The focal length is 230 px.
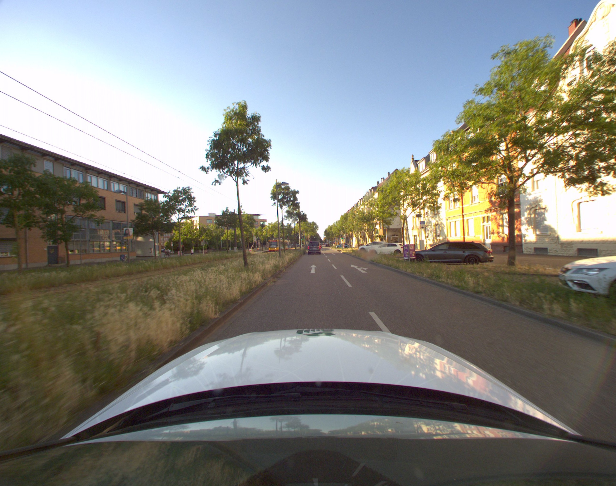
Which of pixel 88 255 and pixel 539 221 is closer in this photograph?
pixel 539 221

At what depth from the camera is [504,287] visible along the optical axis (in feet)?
19.2

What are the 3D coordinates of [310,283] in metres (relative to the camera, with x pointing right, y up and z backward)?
(-0.09, -1.58, -8.79)

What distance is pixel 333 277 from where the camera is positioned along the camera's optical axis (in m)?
10.5

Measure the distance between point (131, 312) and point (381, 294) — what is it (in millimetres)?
5745

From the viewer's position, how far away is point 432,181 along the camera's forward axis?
481 inches

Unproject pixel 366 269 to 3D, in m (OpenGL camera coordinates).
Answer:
(3.16, -1.58, -13.37)

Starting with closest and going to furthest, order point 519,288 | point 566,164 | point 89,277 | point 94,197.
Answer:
point 519,288 < point 566,164 < point 89,277 < point 94,197

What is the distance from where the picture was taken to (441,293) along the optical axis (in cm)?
671

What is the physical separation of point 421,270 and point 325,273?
176 inches

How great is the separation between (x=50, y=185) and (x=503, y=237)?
32.8 meters

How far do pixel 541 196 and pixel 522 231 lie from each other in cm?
311

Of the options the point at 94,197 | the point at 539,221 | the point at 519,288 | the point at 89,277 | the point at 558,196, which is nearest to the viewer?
the point at 519,288

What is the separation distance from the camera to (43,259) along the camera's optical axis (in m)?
27.6

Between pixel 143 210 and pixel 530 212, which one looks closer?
pixel 530 212

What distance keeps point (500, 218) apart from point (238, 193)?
23.8 m

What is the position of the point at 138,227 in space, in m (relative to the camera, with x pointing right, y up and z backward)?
(-26.25, 2.06, -34.83)

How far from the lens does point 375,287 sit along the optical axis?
310 inches

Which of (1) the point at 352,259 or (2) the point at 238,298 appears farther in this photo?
(1) the point at 352,259

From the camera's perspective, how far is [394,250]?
25899 mm

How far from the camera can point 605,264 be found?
4.91 m

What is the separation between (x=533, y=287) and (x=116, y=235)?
4973cm

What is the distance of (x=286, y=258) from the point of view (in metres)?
17.3
